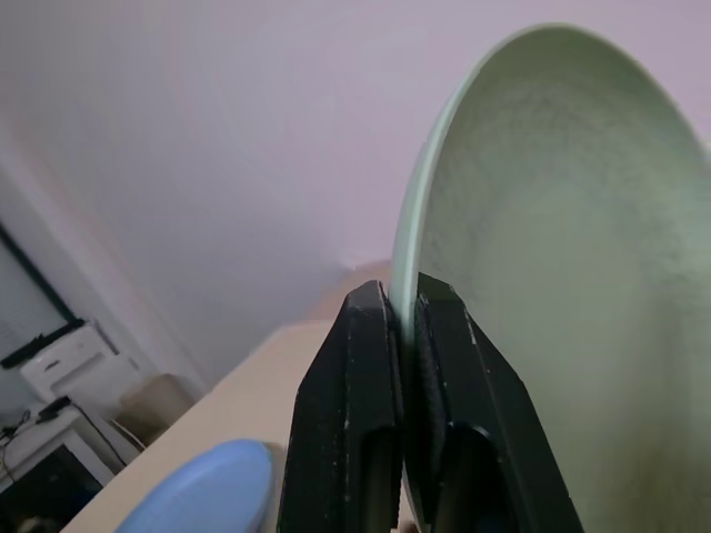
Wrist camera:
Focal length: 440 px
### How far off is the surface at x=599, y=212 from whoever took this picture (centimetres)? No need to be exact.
16

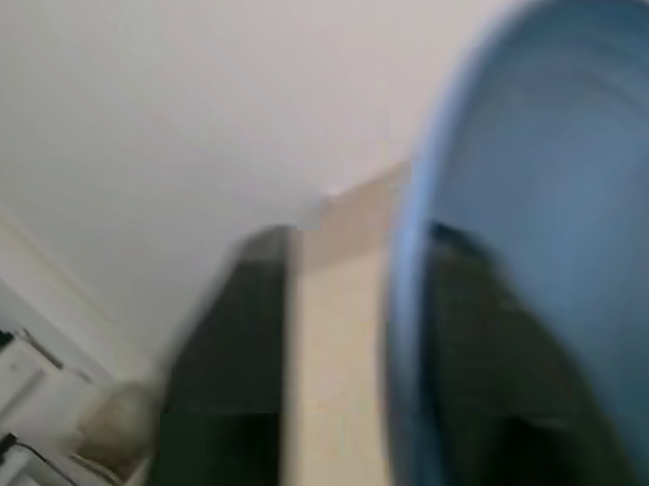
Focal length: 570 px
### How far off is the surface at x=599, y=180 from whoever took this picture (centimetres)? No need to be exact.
16

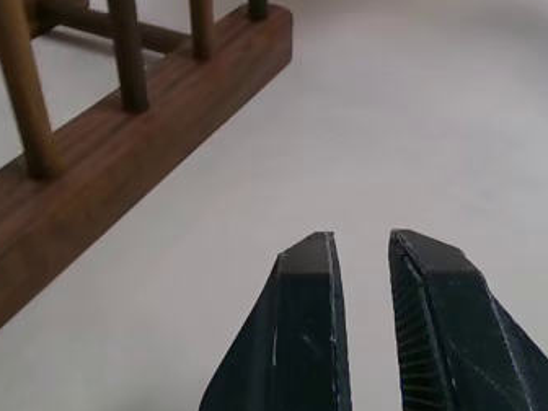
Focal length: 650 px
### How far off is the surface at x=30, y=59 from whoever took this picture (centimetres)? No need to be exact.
16

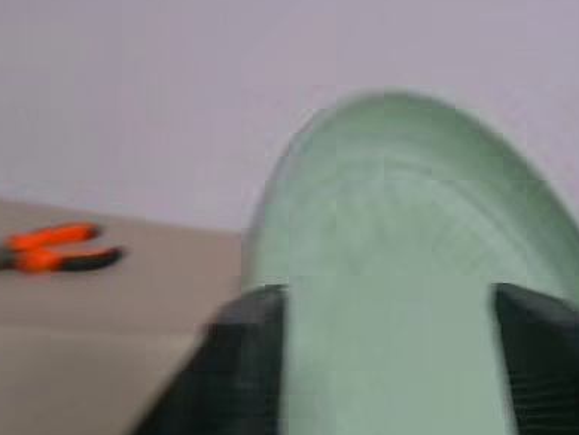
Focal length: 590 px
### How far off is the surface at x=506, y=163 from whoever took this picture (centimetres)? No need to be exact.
24

